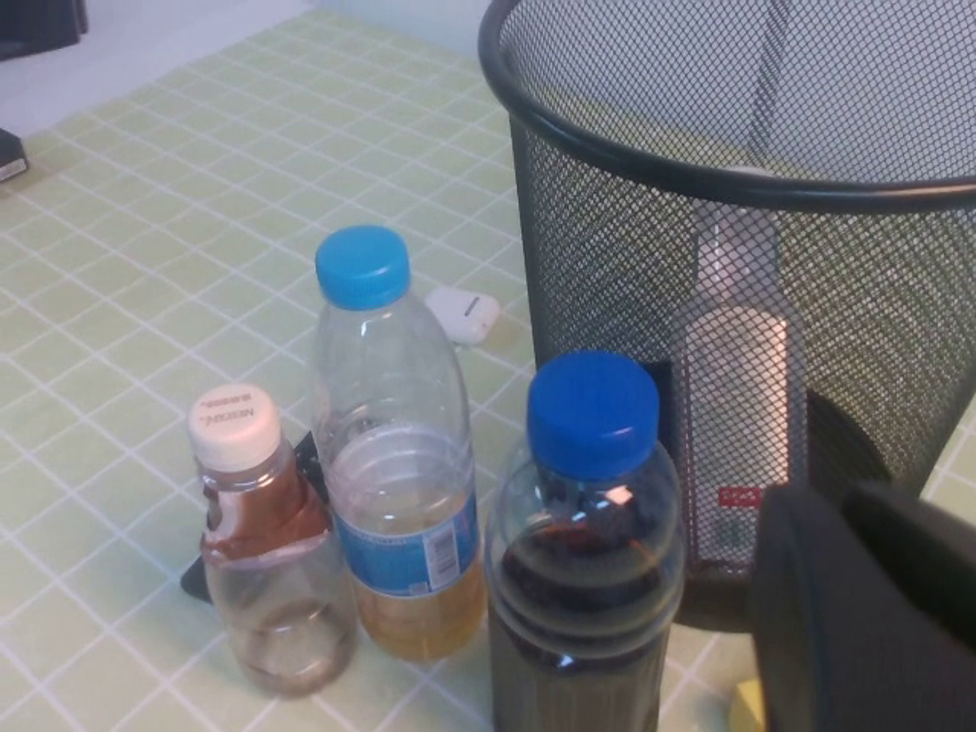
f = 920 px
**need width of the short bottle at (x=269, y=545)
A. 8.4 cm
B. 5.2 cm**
B

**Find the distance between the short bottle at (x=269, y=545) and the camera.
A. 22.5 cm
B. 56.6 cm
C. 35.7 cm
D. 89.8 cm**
C

